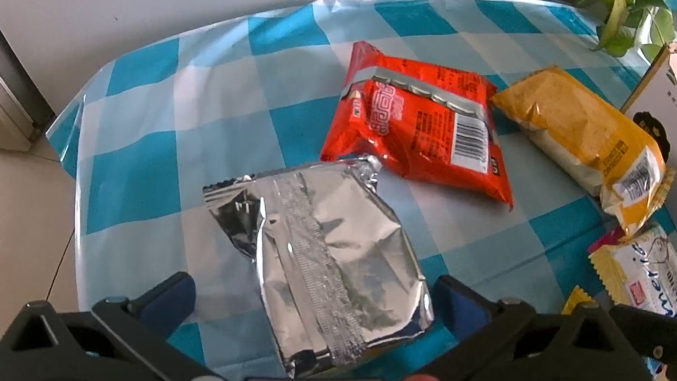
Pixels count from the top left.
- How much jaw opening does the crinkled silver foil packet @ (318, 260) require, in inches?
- Approximately 2.2 inches.
